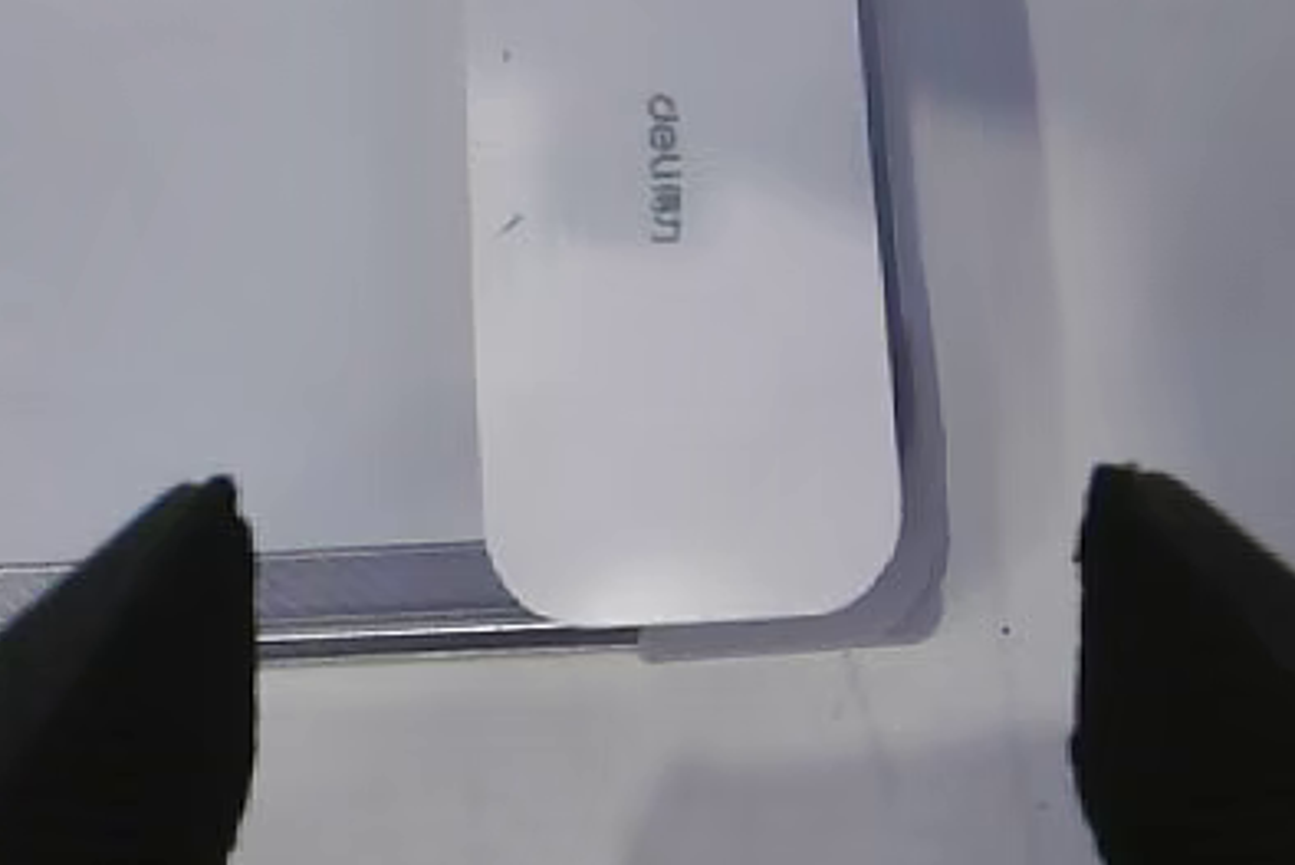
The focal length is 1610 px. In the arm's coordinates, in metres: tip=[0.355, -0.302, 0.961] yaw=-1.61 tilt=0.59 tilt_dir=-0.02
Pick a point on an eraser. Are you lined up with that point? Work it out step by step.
Eraser: pixel (672, 202)
Spot straight below the gripper: (651, 539)
Error right in the image ≈ 0.003 m
Error up in the image ≈ 0.049 m
Image right, in the arm's axes = (cos(yaw), sin(yaw)) = (cos(-1.61), sin(-1.61)) = (-0.039, -0.999)
Image up, in the arm's axes = (-sin(yaw), cos(yaw)) = (0.999, -0.039)
Move = error right × image right + error up × image up = 0.003 × (-0.039, -0.999) + 0.049 × (0.999, -0.039) = (0.049, -0.005) m
New position = tip + move = (0.355, -0.302) + (0.049, -0.005) = (0.404, -0.307) m
Distance to move = √(0.049² + (-0.005)²) = 0.049 m
Lined up (within 0.02 m)? 0.049 ≥ 0.02, so no
